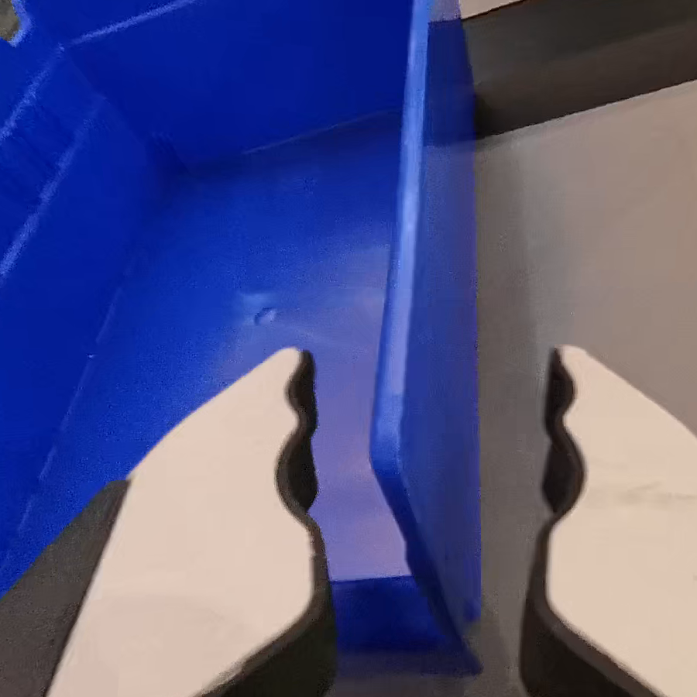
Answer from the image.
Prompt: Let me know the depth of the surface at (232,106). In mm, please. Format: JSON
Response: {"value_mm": 356}

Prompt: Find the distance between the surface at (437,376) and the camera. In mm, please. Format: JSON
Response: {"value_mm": 127}

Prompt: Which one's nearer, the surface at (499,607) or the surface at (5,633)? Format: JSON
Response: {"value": "surface at (5,633)"}

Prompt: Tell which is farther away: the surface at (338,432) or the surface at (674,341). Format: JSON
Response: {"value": "surface at (338,432)"}

